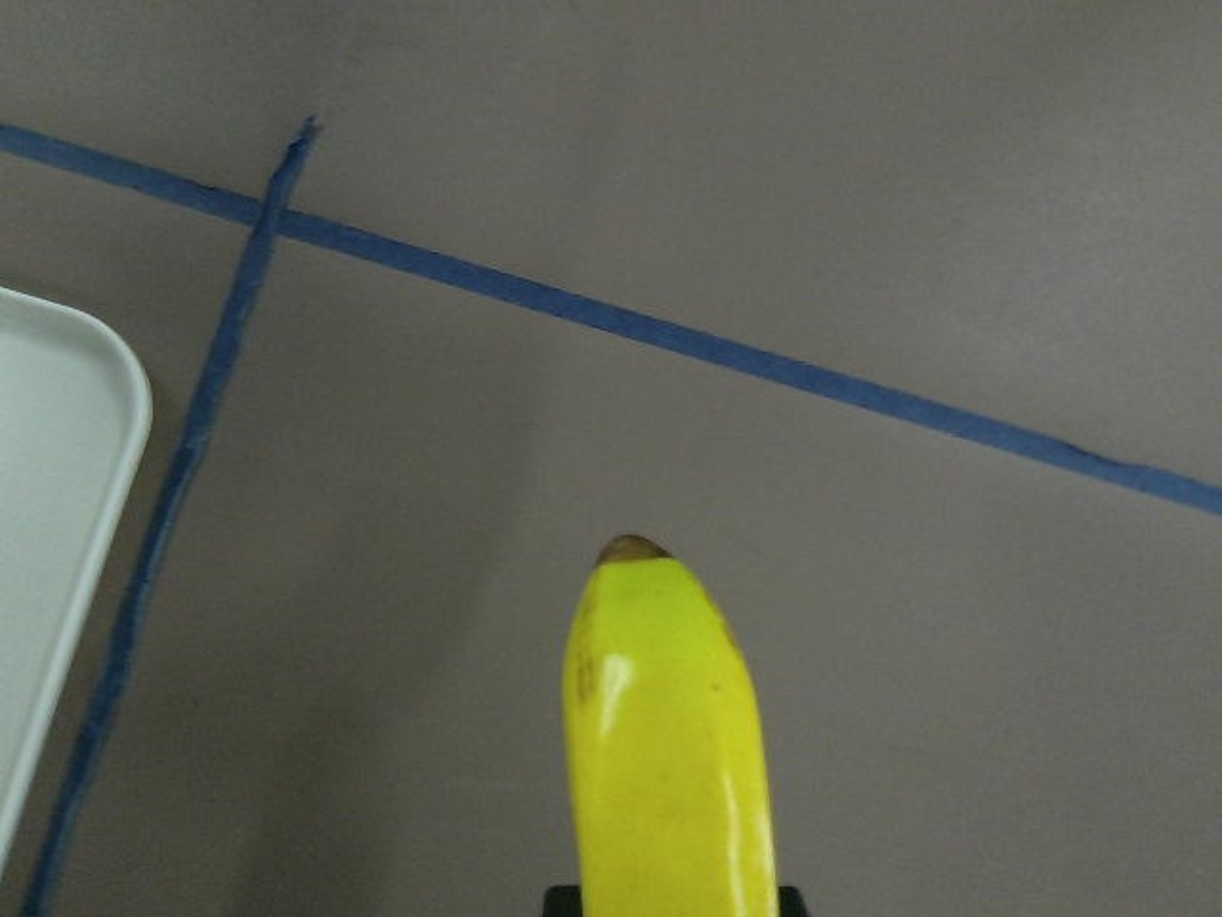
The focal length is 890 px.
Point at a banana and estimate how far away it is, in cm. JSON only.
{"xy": [669, 774], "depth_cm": 14.0}
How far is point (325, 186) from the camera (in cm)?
31.3
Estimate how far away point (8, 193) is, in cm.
30.7
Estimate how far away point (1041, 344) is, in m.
0.32
